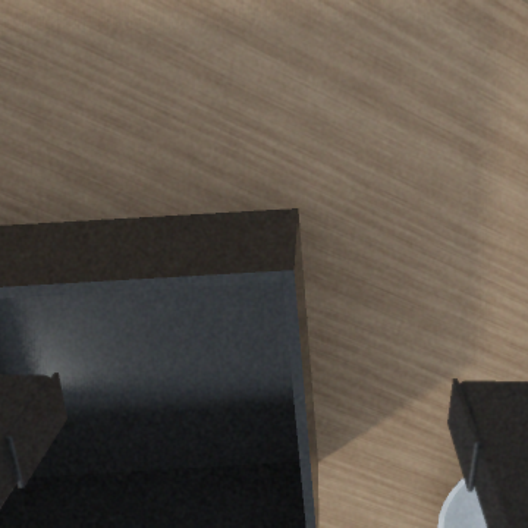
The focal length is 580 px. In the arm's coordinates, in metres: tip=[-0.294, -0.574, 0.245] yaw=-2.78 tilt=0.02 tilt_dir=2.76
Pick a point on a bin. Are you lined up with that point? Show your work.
Bin: at (123, 361)
Where the gripper would land: (291, 155)
Offset right in the picture ≈ -0.083 m
Offset up in the picture ≈ -0.102 m
Picture right, in the arm's axes = (cos(yaw), sin(yaw)) = (cos(-2.78), sin(-2.78)) = (-0.935, -0.354)
Picture up, in the arm's axes = (-sin(yaw), cos(yaw)) = (0.354, -0.935)
Move = offset right * picture right + offset up * picture up = -0.083 * (-0.935, -0.354) + (-0.102) * (0.354, -0.935) = (0.041, 0.125) m
Target = tip + move = (-0.294, -0.574) + (0.041, 0.125) = (-0.253, -0.449) m
Distance to move = sqrt(0.041^2 + 0.125^2) = 0.132 m
Lined up (within 0.02 m)? 0.132 >= 0.02, so no
